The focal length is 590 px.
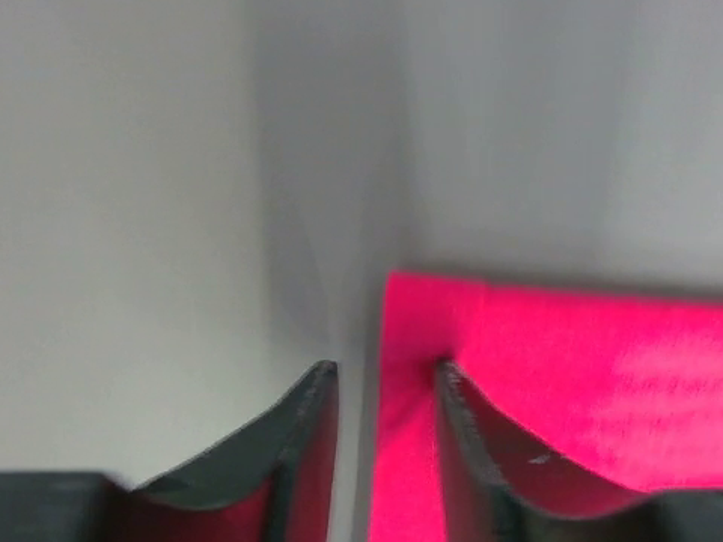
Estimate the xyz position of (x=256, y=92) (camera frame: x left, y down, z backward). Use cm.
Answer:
(2.4, -4.0, -13.6)

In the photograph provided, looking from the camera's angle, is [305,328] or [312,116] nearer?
[312,116]

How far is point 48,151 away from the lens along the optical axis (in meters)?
0.152

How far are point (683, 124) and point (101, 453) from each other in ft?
0.619

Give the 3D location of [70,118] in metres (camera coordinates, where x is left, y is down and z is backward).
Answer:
(0.072, -0.037, -0.148)

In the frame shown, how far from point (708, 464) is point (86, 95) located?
182 millimetres

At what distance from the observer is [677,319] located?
5.26 inches

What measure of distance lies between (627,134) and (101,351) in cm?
15.1

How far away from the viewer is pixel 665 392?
14.2 centimetres

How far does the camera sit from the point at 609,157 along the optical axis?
125 millimetres

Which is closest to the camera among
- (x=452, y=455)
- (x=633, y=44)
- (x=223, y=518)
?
(x=223, y=518)

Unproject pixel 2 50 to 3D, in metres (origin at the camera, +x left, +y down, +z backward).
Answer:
(0.086, -0.053, -0.145)

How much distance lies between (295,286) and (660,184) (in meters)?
0.089

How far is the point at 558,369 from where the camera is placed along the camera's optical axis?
0.473 feet

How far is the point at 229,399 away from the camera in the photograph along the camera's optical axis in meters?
0.170

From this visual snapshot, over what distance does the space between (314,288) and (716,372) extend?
0.101 metres

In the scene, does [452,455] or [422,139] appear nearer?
[452,455]

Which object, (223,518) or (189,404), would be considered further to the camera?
(189,404)

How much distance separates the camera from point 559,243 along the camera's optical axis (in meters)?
0.134

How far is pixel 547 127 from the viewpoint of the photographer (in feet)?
0.412

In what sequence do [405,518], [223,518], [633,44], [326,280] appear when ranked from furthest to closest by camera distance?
1. [405,518]
2. [326,280]
3. [633,44]
4. [223,518]

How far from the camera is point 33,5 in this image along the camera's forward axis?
13.9 centimetres

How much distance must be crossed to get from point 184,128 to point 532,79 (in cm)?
8.0
